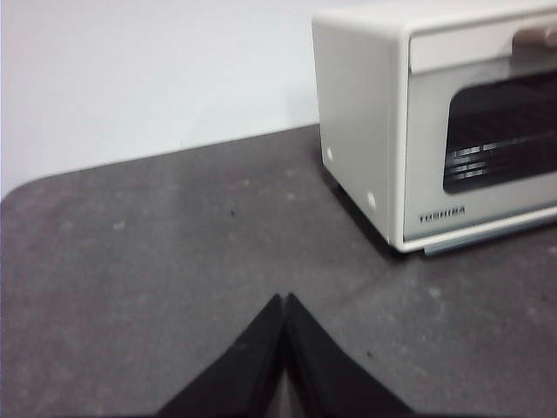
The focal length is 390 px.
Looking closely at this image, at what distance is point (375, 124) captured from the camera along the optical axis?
12.34 inches

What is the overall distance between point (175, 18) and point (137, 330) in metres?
0.498

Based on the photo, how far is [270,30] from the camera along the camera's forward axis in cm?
66.5

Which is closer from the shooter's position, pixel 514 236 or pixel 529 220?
pixel 529 220

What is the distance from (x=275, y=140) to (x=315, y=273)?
38.5 cm

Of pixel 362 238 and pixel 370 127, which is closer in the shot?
pixel 370 127

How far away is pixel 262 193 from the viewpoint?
20.75 inches

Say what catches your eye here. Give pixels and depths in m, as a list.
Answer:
- oven (361, 114): 0.339 m

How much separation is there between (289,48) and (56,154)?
1.435ft

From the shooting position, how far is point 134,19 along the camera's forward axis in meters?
0.611

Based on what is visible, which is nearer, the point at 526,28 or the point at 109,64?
the point at 526,28

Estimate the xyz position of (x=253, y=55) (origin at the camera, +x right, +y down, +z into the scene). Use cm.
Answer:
(-5.4, -26.4, 67.8)

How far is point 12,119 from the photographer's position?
63.4 centimetres

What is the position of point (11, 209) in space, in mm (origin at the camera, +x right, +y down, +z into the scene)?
(-405, 0, 588)

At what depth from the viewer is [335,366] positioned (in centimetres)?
7.8

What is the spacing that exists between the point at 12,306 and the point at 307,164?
0.398 meters

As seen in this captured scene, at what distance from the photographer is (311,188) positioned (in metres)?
0.522

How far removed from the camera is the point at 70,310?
14.45 inches
